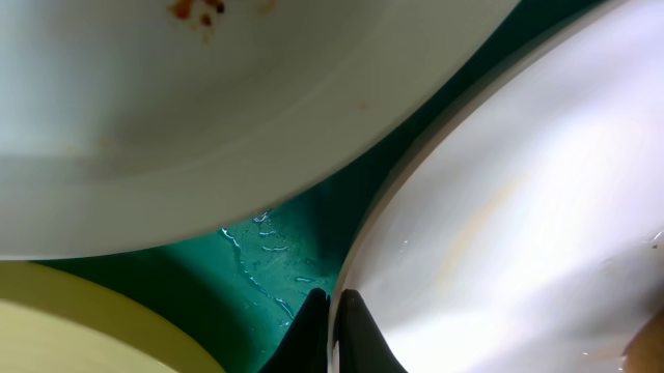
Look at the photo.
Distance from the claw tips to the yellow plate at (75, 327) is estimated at 0.06 meters.
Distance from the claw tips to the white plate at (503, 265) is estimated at 0.05 meters.
